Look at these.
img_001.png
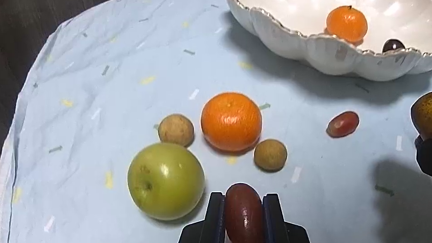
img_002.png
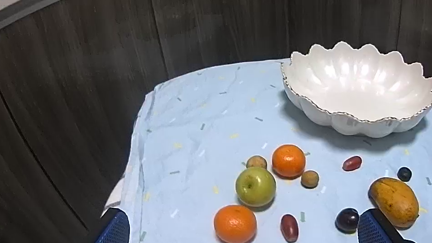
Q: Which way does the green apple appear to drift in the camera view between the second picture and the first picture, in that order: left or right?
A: Left
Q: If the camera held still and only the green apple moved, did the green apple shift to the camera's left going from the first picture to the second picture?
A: No
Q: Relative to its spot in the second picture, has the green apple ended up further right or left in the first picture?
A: Left
